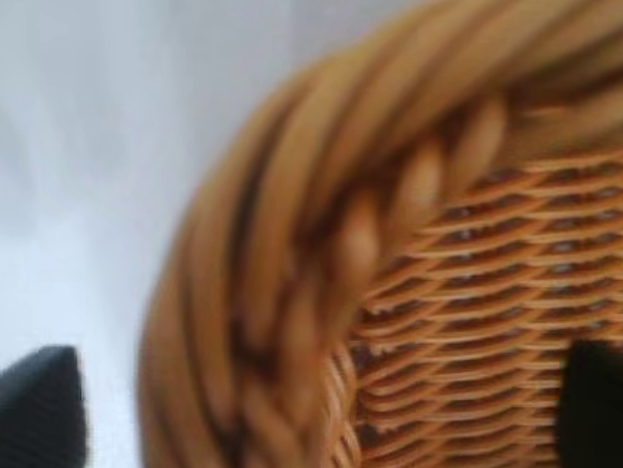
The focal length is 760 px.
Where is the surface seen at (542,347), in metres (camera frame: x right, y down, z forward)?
(0.051, 0.025, 0.168)

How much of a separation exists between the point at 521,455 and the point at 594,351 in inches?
3.04

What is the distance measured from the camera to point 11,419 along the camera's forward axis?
0.098m

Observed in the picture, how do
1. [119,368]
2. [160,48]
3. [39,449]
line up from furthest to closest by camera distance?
[119,368] > [160,48] > [39,449]

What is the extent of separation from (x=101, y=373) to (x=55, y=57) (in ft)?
0.211

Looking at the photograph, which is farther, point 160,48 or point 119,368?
point 119,368

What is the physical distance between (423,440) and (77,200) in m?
0.093

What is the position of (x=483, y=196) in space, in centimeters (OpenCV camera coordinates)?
(3.4, -0.7, 14.9)

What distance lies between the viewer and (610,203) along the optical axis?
0.156 metres

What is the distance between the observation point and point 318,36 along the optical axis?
0.480ft

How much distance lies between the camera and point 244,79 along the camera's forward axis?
145mm

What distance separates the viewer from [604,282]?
16.7 centimetres

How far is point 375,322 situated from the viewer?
6.09 inches

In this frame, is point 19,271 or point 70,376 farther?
point 19,271

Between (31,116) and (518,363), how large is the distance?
11.2 cm

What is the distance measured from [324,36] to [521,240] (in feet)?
0.188

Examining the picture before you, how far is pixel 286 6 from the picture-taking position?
0.143 m

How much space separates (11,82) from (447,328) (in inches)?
3.83

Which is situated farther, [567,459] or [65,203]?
[65,203]

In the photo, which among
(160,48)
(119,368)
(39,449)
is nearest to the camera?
(39,449)

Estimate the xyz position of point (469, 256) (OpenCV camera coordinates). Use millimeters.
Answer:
(32, 5, 155)

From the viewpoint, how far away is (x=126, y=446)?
6.66 inches

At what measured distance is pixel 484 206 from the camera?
152mm
